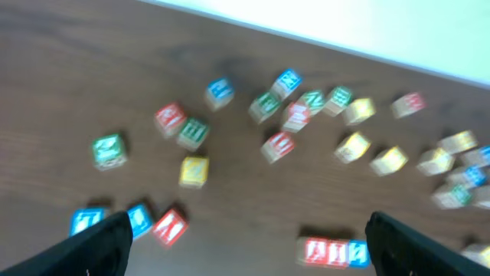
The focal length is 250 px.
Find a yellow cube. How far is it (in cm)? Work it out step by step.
Pixel: (193, 169)
Opposite edges: (192, 186), (196, 157)
Apparent size = √((196 − 192)² + (186 − 157)²) = 29 px
Physical size ≈ 3.8 cm
Distance = focal length × physical size ÷ apparent size = 250 × 3.8 ÷ 29 = 32.8 cm
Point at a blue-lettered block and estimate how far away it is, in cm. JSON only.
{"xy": [89, 215], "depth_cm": 27.9}
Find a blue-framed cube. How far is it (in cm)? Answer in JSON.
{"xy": [360, 260], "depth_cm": 32.9}
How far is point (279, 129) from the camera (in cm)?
40.0
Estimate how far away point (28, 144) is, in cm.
31.6
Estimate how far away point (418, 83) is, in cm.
50.4
